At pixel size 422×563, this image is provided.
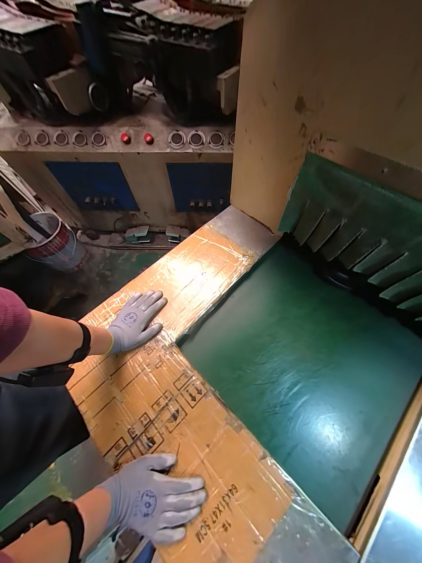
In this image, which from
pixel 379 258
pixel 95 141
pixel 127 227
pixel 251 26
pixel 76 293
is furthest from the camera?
pixel 127 227

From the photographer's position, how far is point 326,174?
0.419 m

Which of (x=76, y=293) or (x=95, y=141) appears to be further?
(x=76, y=293)

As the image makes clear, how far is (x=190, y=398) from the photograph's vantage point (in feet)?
1.412

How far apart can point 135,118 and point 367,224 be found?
1267 millimetres

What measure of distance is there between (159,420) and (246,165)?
2.308 ft

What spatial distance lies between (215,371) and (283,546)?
0.304 metres

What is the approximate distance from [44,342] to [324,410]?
57.5 centimetres

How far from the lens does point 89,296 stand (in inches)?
53.22

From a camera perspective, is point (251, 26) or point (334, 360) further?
point (334, 360)

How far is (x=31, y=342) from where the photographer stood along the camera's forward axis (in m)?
0.240

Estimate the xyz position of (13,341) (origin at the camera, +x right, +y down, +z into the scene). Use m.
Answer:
(-0.213, 0.065, 0.206)

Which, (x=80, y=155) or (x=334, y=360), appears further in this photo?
(x=80, y=155)

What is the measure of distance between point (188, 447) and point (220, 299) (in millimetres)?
338

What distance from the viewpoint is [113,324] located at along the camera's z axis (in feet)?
1.603

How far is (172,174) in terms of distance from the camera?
3.585 feet

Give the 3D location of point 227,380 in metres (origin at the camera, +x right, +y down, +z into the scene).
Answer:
(0.042, 0.254, 0.490)

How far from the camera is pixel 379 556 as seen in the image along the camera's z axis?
0.331 meters

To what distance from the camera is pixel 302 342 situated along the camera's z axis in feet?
1.697

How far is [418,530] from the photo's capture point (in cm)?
34.7

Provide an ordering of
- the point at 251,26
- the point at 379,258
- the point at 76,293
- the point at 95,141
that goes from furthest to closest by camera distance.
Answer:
the point at 76,293 → the point at 95,141 → the point at 379,258 → the point at 251,26

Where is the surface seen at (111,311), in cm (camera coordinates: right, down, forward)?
(-27.9, 8.4, 53.5)

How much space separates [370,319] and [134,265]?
1.419 m
